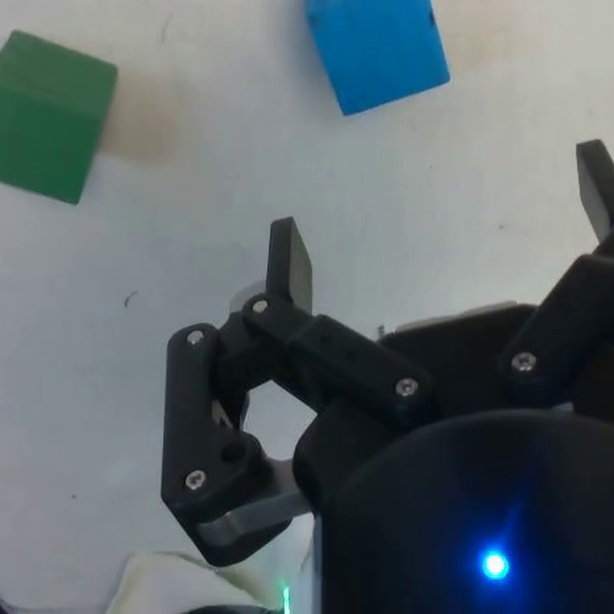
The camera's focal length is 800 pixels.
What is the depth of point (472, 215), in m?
0.452
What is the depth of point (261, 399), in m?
0.550
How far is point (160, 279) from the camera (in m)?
0.477
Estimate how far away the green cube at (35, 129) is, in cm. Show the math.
True size ≈ 6.8 cm
Edges: (17, 186), (62, 47)
Size in the image = sqrt((62 - 17)^2 + (186 - 47)^2) = 146 px
Distance = focal length * true size / size in the image = 800 * 6.8 / 146 = 37.3 cm
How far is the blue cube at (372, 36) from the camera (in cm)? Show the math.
True size ≈ 4.9 cm
Edges: (318, 50), (434, 21)
Size in the image = sqrt((434 - 318)^2 + (50 - 21)^2) = 120 px
Distance = focal length * true size / size in the image = 800 * 4.9 / 120 = 32.7 cm
